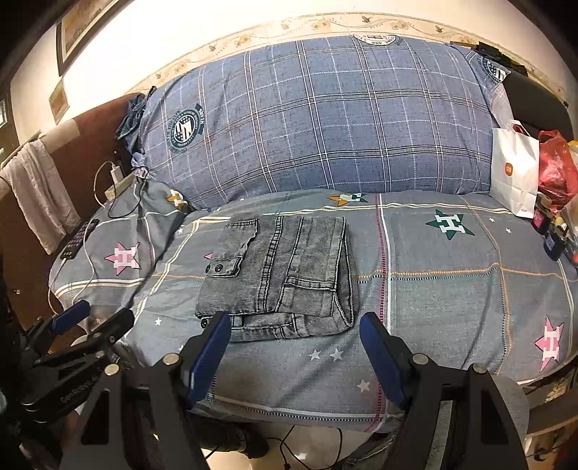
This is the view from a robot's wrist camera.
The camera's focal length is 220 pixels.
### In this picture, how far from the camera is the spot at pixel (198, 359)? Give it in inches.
The depth is 3.1 in.

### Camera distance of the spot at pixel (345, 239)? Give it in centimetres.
It's roughly 33.9 cm from the lens.

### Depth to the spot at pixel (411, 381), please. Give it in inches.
Somewhere near 2.6 in.

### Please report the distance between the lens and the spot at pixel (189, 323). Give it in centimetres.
About 33.6 cm.

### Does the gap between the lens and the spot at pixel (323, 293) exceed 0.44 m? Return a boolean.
False

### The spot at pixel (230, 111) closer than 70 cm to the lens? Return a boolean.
True

